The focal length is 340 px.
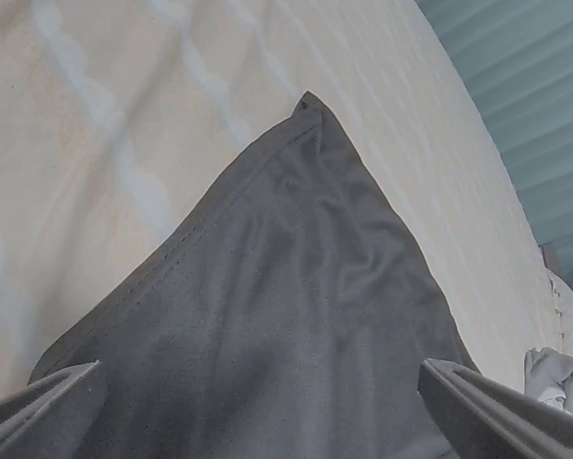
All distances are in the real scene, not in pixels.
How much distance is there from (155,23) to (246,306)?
16.8 cm

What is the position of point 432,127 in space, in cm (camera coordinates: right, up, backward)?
(22.8, 15.5, -49.6)

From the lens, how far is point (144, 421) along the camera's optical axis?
0.111 meters

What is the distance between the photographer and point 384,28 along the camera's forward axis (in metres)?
0.509

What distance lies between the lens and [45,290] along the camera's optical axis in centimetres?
10.6

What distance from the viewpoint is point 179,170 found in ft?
0.528

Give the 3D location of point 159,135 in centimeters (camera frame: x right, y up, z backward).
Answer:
(-6.2, 4.6, -15.8)

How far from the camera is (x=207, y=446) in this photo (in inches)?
4.87

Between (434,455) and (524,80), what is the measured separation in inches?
60.41

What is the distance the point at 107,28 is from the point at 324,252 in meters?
0.178

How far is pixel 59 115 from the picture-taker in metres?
0.123

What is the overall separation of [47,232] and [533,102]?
1695 mm

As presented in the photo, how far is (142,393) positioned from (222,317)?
4.7cm

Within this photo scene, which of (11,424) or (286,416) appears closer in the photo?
(11,424)

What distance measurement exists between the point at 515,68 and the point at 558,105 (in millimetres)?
250

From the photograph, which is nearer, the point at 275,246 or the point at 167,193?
the point at 167,193

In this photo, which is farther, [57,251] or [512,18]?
[512,18]

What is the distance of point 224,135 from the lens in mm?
188

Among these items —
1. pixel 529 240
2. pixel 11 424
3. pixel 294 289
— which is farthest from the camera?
pixel 529 240

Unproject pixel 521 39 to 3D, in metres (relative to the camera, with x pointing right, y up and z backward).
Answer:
(0.974, 0.748, -1.119)

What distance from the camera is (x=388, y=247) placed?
0.262 metres

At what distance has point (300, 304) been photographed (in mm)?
181

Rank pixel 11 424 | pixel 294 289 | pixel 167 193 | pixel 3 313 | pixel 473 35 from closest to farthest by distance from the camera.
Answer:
1. pixel 11 424
2. pixel 3 313
3. pixel 167 193
4. pixel 294 289
5. pixel 473 35
